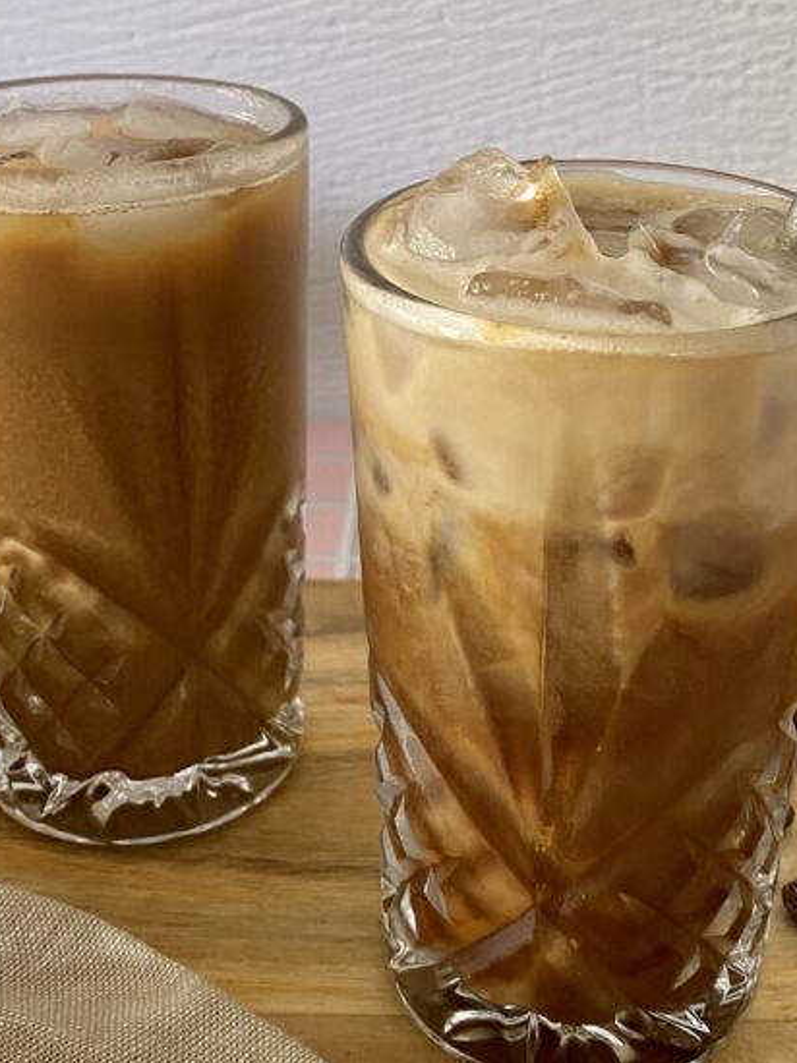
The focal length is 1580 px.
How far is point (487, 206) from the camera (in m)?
0.246
